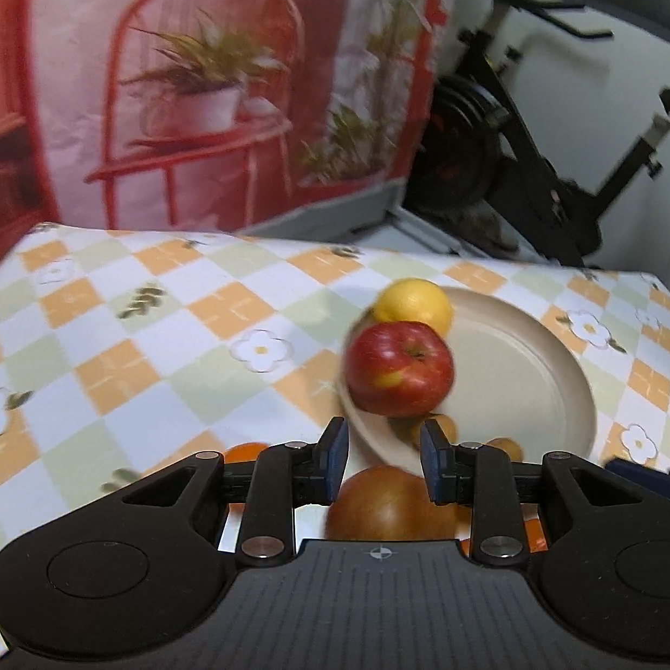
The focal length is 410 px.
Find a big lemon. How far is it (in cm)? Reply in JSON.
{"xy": [409, 299], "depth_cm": 28.5}
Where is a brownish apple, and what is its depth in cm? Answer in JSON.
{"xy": [397, 368], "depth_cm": 23.2}
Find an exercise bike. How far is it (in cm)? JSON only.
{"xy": [460, 167], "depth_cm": 124.6}
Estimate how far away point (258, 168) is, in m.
0.82
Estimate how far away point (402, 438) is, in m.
0.26
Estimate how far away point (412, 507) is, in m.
0.17
